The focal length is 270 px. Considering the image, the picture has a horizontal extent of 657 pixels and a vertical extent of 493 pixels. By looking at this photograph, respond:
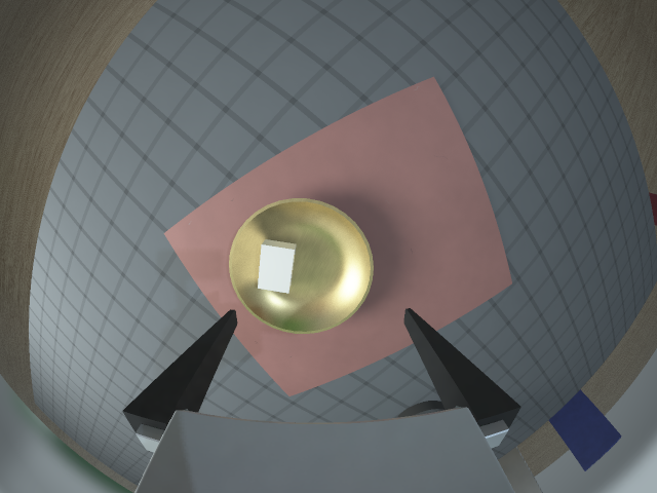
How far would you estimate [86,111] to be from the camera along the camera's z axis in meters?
0.218

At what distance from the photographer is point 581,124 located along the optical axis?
234mm

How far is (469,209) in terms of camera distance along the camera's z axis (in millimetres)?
265

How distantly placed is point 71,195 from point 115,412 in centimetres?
43.3

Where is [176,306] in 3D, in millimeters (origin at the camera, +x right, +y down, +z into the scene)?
(-186, 73, 292)

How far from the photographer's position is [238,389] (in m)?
0.330

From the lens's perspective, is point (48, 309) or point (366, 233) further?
point (48, 309)

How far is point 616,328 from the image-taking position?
0.344 meters

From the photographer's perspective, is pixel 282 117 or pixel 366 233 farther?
pixel 366 233

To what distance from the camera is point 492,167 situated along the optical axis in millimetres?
254

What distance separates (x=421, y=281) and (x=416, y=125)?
16.5 cm

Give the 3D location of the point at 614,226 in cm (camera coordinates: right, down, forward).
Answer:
(48.0, -3.4, 27.7)

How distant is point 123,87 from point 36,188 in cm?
155.5

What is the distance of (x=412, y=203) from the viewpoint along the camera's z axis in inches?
10.36

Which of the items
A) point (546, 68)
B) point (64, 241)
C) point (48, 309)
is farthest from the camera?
point (48, 309)

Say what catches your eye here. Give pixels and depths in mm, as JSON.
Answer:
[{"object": "block", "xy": [276, 265], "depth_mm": 251}, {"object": "bowl", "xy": [317, 266], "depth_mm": 275}]

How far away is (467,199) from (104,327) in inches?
20.38

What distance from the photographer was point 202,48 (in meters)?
0.211
